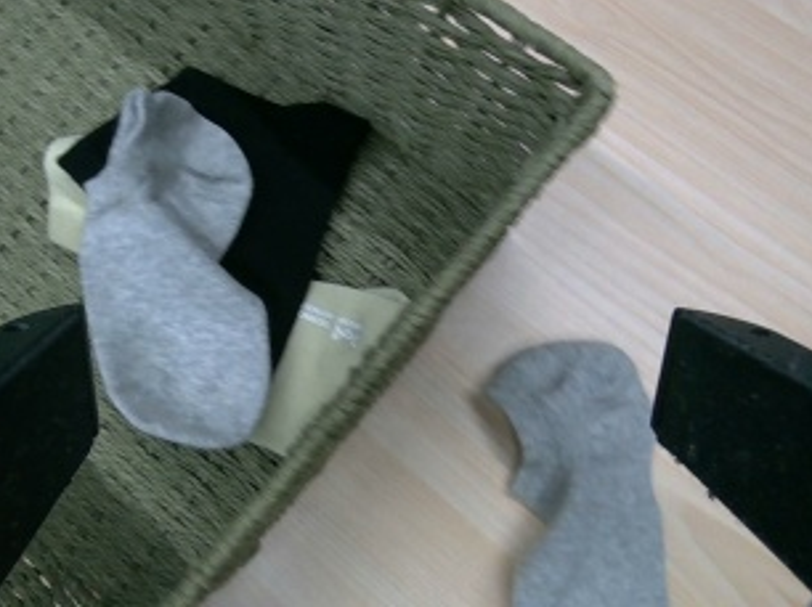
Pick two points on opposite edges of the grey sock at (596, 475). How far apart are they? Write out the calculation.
Actual size ≈ 5.6 cm
Edges: (514, 484), (649, 470)
Apparent size = √((649 − 514)² + (484 − 470)²) = 136 px
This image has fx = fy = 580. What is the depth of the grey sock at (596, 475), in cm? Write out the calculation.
Depth = focal length × actual size / apparent size = 580 × 5.6 / 136 = 23.9 cm
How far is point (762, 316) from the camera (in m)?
0.259
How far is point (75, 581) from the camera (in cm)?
25.1
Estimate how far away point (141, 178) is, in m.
0.228
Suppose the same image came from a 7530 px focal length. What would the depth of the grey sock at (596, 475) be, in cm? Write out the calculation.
Depth = focal length × actual size / apparent size = 7530 × 5.6 / 136 = 310.1 cm
